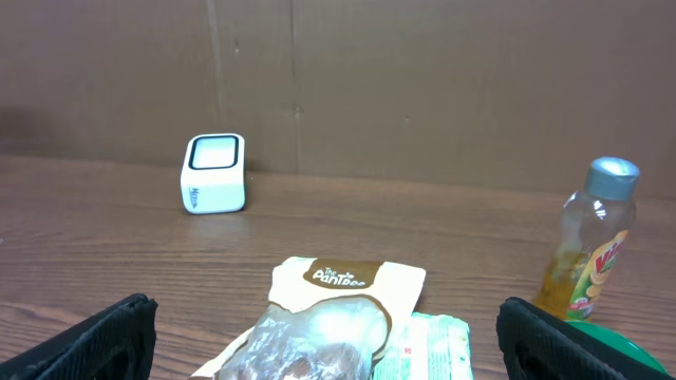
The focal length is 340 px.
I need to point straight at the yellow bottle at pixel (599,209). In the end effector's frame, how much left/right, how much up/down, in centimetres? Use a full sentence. In the gripper's own frame, pointing the fingers straight at the yellow bottle at pixel (599,209) calls for a shift of 20.5 cm right and 5.4 cm down.
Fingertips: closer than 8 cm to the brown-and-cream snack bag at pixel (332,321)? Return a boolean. False
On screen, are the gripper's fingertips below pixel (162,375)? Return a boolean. False.
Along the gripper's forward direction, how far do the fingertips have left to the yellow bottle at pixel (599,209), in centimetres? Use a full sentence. The approach-axis offset between the TCP and the yellow bottle at pixel (599,209) is 16.3 cm.
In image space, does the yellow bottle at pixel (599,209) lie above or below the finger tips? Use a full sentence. The yellow bottle at pixel (599,209) appears above the finger tips in the frame.
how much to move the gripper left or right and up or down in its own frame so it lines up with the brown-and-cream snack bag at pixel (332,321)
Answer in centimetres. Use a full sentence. To line the gripper up with the brown-and-cream snack bag at pixel (332,321) in its own frame, it should move 0.3 cm left and 13.9 cm down.
